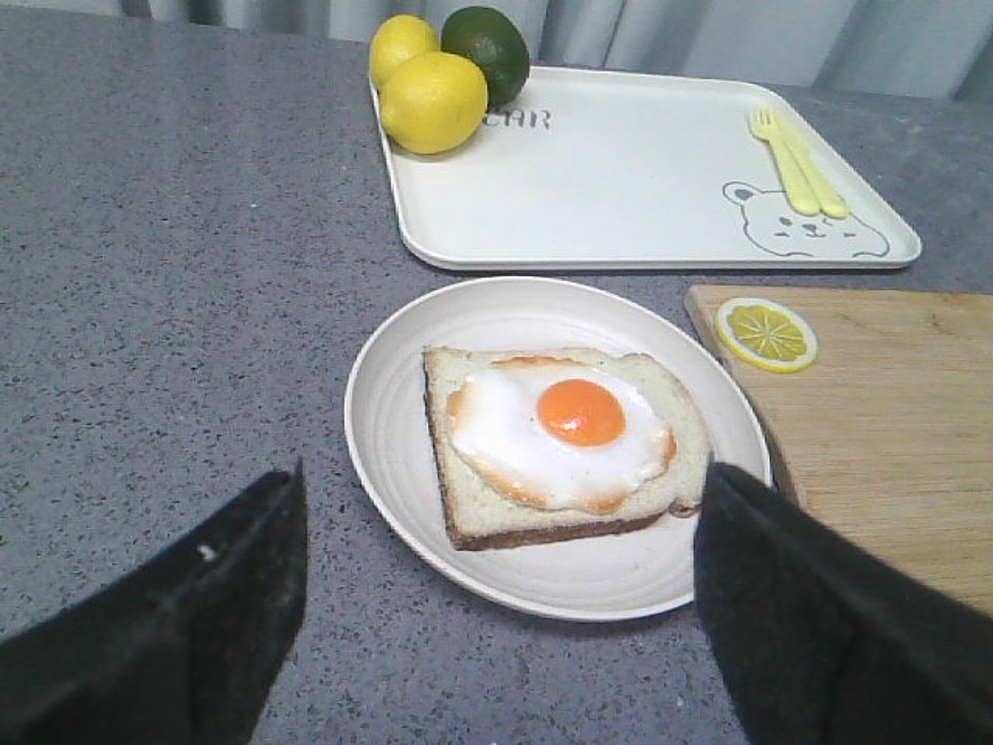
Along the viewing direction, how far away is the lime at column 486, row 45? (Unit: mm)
568 millimeters
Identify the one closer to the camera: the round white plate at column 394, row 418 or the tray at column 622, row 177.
the round white plate
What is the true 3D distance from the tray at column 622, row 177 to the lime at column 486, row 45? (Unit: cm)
14.1 centimeters
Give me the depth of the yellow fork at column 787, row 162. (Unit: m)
0.619 meters
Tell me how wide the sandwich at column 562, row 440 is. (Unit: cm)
13.0 centimeters
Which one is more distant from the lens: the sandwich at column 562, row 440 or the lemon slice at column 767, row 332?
the lemon slice
